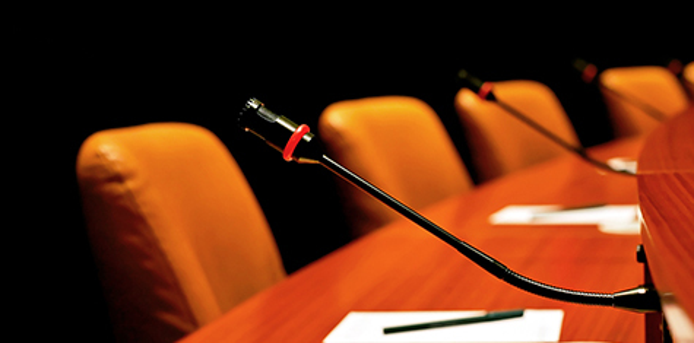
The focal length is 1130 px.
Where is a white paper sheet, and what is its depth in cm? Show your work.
Pixel: (574, 216)
Opposite edges: (491, 215), (637, 219)
Apparent size = √((637 - 491)² + (219 - 215)²) = 146 px
Physical size ≈ 19.7 cm
Distance from the camera = focal length · physical size / apparent size = 1130 · 19.7 / 146 = 152.5 cm
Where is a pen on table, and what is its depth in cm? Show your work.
Pixel: (458, 321)
Opposite edges: (383, 332), (522, 313)
Apparent size = √((522 - 383)² + (332 - 313)²) = 140 px
Physical size ≈ 13.3 cm
Distance from the camera = focal length · physical size / apparent size = 1130 · 13.3 / 140 = 107.3 cm
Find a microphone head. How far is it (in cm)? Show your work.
Pixel: (278, 132)
Opposite edges: (241, 108), (319, 156)
Apparent size = √((319 - 241)² + (156 - 108)²) = 92 px
Physical size ≈ 7.8 cm
Distance from the camera = focal length · physical size / apparent size = 1130 · 7.8 / 92 = 95.8 cm
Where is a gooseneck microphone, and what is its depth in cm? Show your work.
Pixel: (314, 153)
Opposite edges: (238, 116), (659, 308)
Apparent size = √((659 - 238)² + (308 - 116)²) = 463 px
Physical size ≈ 39.2 cm
Distance from the camera = focal length · physical size / apparent size = 1130 · 39.2 / 463 = 95.7 cm
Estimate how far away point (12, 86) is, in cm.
159.4
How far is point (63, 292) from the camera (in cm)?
171.0
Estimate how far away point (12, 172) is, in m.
1.619
